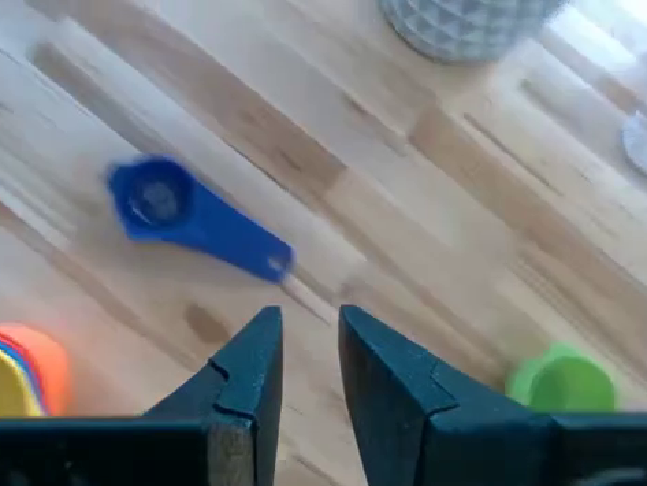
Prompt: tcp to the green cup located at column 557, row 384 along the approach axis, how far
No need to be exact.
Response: 16 centimeters forward.

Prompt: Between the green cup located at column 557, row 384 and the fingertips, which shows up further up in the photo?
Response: In the photo, the fingertips appear further up.

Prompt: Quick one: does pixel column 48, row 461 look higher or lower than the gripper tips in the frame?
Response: In the frame, pixel column 48, row 461 appears lower than the gripper tips.

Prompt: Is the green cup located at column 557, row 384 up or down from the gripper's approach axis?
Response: Go down.

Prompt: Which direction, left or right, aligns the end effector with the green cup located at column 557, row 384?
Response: That's right.

